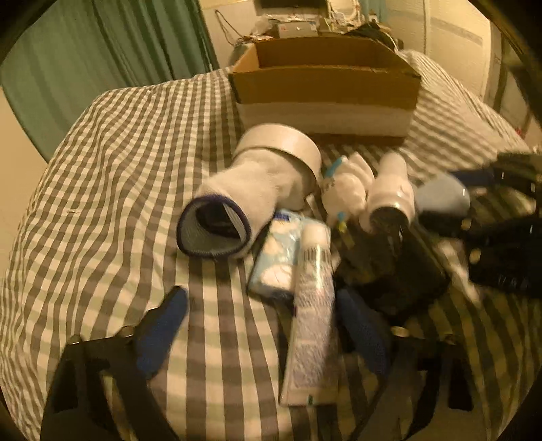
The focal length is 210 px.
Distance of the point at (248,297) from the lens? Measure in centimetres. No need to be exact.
13 centimetres
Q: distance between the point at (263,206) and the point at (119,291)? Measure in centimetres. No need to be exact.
11 centimetres
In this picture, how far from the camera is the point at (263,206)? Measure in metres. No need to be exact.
0.14 metres
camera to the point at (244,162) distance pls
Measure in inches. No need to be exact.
6 inches
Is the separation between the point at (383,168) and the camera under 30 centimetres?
yes
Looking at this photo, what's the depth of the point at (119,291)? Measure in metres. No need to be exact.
0.10 metres
